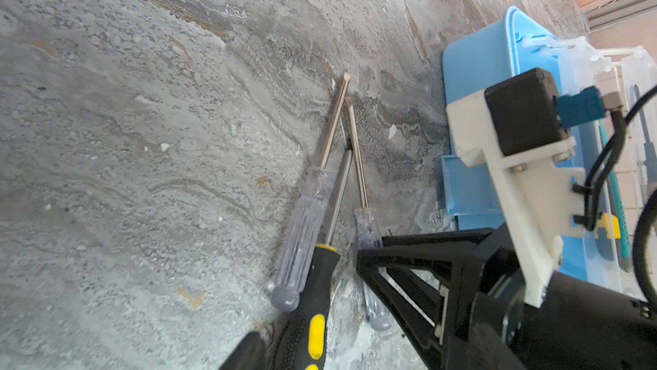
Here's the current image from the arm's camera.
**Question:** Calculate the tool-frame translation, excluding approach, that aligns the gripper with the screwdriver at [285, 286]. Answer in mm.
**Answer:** Left: 44 mm / down: 63 mm

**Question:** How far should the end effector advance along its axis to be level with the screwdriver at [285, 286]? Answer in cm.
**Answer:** 8 cm

